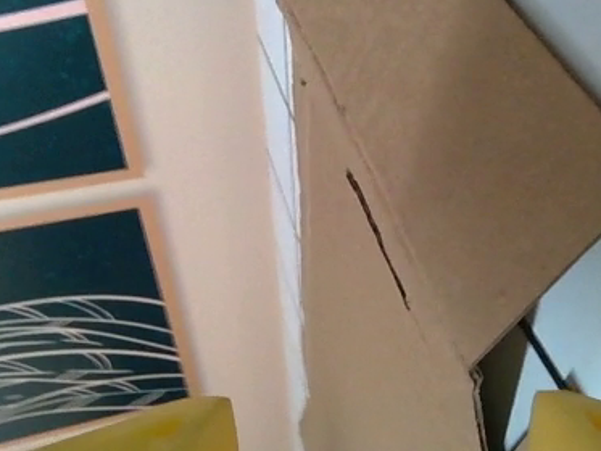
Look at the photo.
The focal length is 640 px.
How far do you reckon the spot at pixel 195,78 is from the spot at pixel 73,45 in centimetres? Answer: 8.9 centimeters
How far do you reckon the spot at pixel 514,355 is from the spot at pixel 519,440 in centimetres? Answer: 2.2 centimeters
How far do you reckon the spot at pixel 508,84 is from the spot at pixel 508,169 in centimetres? Answer: 1.5 centimeters
